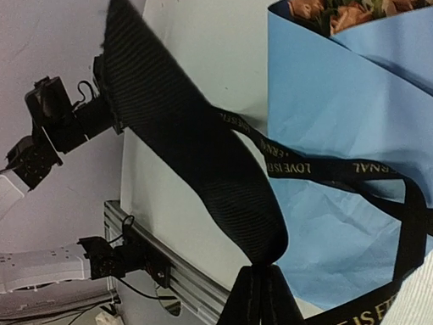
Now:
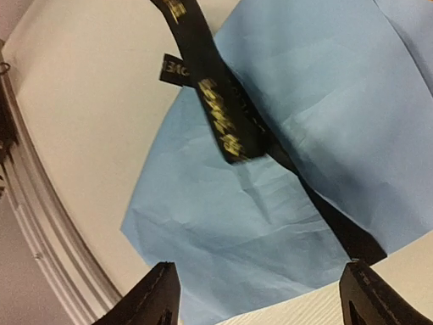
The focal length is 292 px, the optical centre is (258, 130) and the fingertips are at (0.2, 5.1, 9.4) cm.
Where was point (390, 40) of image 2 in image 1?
[376, 74]
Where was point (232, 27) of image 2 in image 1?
[274, 119]
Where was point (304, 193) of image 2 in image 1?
[376, 207]
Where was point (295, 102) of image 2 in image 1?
[340, 151]
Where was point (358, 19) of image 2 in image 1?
[346, 69]
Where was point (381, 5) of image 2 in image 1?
[354, 48]
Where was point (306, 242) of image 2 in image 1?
[398, 235]
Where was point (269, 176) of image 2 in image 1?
[353, 205]
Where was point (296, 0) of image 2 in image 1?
[300, 79]
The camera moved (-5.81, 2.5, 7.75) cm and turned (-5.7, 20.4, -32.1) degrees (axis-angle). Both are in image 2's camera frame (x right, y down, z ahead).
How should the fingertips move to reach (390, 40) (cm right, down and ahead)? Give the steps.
Match in image 1: (376, 74)
Lens distortion: large, but it mostly cancels out here
With the camera's turn undone = (376, 74) rotated by (5.7, -20.4, 32.1) degrees = (290, 90)
Disparity in x = 290 − 390 = -100 px
Pixels from centre = 290 − 258 = 32 px
Depth = (focal length × move right − pixels from centre × move ahead) / disparity = (292 × (-5.81) − 32 × 7.75) / (-100) = (-1696.52 − 248) / (-100) = -1944.52 / (-100) = 19.4 cm
Right of the camera ≈ 9.7 cm
Down from the camera ≈ -6.7 cm
Offset = (right, down, depth) − fingertips = (9.7, -6.7, 19.4) − (0.2, 5.1, 9.4) = (9.5, -11.8, 10.0) cm
Would the fingertips close on that exact spot? no
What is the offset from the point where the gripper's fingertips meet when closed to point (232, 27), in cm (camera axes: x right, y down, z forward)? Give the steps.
Match in image 1: (274, 119)
Lens distortion: small
With the camera's turn undone = (274, 119) rotated by (5.7, -20.4, 32.1) degrees = (185, 71)
Disparity in x = 185 − 232 = -47 px
Pixels from centre = 185 − 258 = -73 px
Depth = (focal length × move right − pixels from centre × move ahead) / disparity = (292 × (-5.81) − (-73) × 7.75) / (-47) = (-1696.52 − (-565.75)) / (-47) = -1130.77 / (-47) = 24.1 cm
Right of the camera ≈ -2.3 cm
Down from the camera ≈ -8.8 cm
Offset = (right, down, depth) − fingertips = (-2.3, -8.8, 24.1) − (0.2, 5.1, 9.4) = (-2.5, -13.9, 14.7) cm
Would the fingertips close on that exact spot? no
